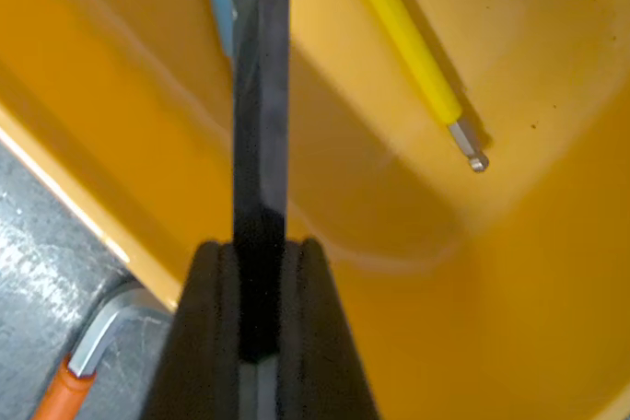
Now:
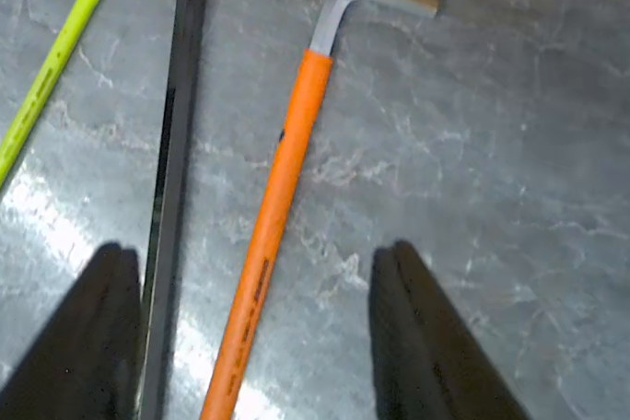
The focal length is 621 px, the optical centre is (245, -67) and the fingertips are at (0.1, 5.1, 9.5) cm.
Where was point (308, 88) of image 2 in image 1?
[55, 414]
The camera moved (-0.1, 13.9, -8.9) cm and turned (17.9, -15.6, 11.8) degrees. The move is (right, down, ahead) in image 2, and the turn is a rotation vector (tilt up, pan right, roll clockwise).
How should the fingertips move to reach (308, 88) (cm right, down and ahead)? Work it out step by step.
In image 1: (55, 414)
Lens distortion: small
With the camera's turn undone = (55, 414) rotated by (-17.9, 15.6, -11.8) degrees = (353, 840)
Shift in y = 840 - 88 = 752 px
Pixels from centre = 840 - (-67) = 907 px
Depth = (focal length × move down - pixels from centre × move ahead) / shift = (621 × 13.9 - 907 × (-8.9)) / 752 = (8631.9 - (-8072.3)) / 752 = 16704.2 / 752 = 22.2 cm
Right of the camera ≈ 2.2 cm
Down from the camera ≈ 5.2 cm
Offset = (right, down, depth) - fingertips = (2.2, 5.2, 22.2) - (0.1, 5.1, 9.5) = (2.1, 0.1, 12.7) cm
Between the fingers? no
